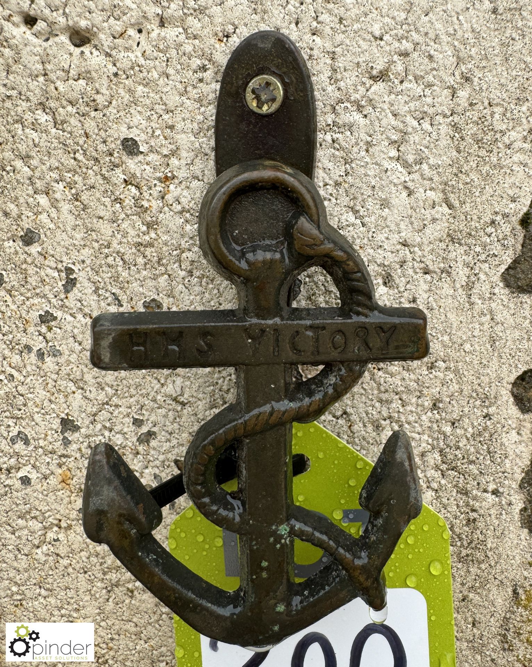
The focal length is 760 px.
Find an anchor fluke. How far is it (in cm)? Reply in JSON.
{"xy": [115, 498], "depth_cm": 16.0}
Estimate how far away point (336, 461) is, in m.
0.193
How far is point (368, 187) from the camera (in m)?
0.185
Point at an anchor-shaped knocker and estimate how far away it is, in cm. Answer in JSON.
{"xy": [269, 391], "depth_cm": 16.0}
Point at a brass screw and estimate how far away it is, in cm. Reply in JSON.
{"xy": [264, 94], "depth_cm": 16.9}
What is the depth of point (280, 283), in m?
0.157
